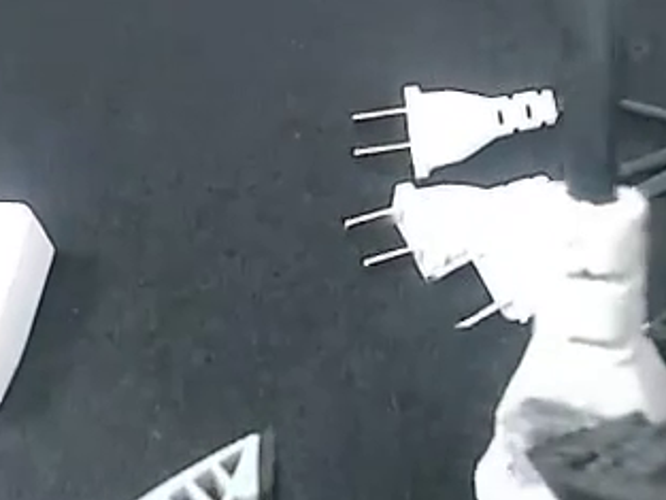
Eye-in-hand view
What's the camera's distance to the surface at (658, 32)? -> 308 mm, roughly.
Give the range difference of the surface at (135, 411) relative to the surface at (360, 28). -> -83 mm, approximately.
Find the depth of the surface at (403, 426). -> I'd estimate 233 mm.
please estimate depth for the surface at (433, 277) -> The surface at (433, 277) sits about 260 mm away.
